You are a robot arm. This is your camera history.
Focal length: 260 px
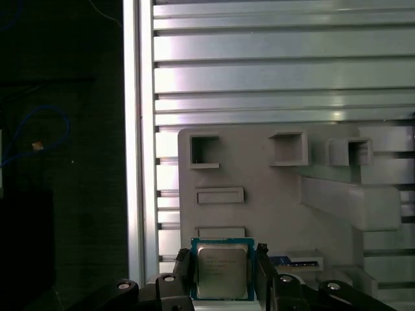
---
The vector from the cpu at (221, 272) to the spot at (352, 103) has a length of two hundred seventy-three millimetres.
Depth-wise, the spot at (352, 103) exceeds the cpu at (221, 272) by one hundred sixty-six millimetres.
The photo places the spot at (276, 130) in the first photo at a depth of two hundred seventy-nine millimetres.
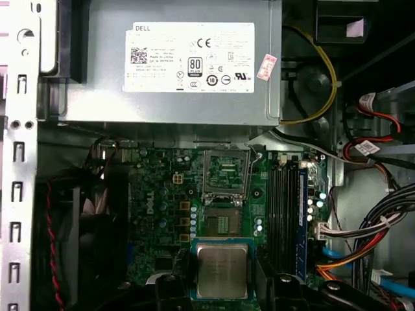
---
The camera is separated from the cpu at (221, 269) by one hundred forty-eight millimetres.
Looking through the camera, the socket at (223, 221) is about two hundred ninety-two millimetres away.
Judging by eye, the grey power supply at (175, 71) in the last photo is one hundred fifty-four millimetres from the camera.
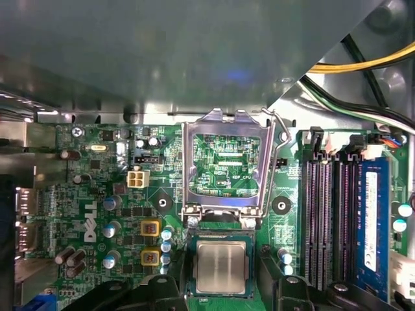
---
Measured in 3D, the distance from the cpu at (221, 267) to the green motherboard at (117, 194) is seventy-eight millimetres.
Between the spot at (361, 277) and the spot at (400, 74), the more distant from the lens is the spot at (400, 74).
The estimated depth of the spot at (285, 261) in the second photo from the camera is two hundred eighty-eight millimetres.
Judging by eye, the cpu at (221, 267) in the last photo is one hundred fifty-six millimetres from the camera.
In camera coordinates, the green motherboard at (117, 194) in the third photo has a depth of one hundred sixty millimetres.
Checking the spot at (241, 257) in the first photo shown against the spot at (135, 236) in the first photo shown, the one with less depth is the spot at (241, 257) in the first photo shown.
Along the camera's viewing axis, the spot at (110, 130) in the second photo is one hundred ninety-six millimetres out.
